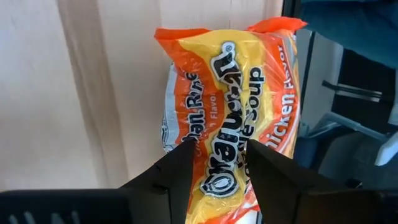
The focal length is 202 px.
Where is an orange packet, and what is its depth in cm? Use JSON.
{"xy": [230, 106], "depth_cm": 9.4}
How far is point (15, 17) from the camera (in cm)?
7.2
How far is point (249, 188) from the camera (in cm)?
10.2
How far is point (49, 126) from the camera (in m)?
0.09
